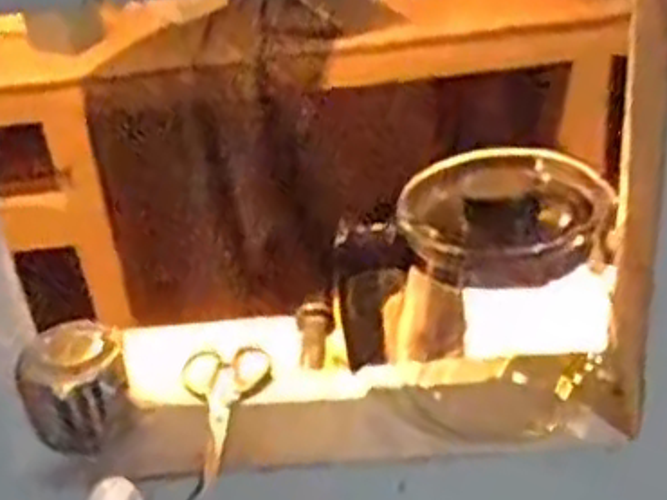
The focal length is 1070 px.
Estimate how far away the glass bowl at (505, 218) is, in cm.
66.7
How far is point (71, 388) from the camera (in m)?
0.693
